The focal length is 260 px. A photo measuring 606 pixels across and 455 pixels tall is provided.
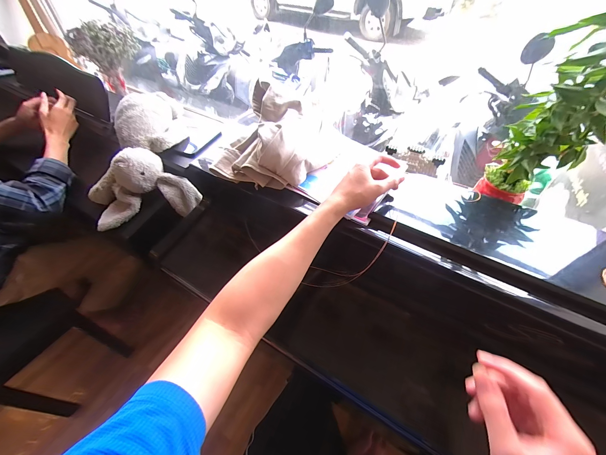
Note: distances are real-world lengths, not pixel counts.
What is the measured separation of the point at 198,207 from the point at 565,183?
1.68 meters

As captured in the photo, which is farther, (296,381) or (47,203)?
(47,203)

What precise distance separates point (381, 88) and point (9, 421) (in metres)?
2.20

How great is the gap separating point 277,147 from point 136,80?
1304mm

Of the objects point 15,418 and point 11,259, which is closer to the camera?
point 11,259

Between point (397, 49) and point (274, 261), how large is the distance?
137.9 centimetres

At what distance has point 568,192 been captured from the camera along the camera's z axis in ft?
3.93

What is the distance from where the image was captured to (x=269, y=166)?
0.48 meters

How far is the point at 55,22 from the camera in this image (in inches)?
55.60

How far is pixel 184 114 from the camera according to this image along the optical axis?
2.921 ft

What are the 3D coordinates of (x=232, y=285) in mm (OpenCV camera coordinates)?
(-96, 78, 344)

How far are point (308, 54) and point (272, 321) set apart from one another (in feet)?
5.59

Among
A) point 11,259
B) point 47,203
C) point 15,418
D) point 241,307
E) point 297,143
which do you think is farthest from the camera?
point 15,418

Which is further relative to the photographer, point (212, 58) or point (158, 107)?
point (212, 58)

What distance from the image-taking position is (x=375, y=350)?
564 mm

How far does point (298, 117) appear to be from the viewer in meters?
0.50

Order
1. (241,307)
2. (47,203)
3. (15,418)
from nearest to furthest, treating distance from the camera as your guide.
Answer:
(241,307)
(47,203)
(15,418)

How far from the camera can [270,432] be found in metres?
0.58

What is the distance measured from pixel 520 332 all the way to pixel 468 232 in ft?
1.30

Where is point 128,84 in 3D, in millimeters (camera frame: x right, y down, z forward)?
(-850, -697, 1245)

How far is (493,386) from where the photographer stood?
24.1 cm

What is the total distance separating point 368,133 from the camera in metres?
1.39

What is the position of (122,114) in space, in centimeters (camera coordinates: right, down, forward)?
(-49.4, -30.8, 70.0)
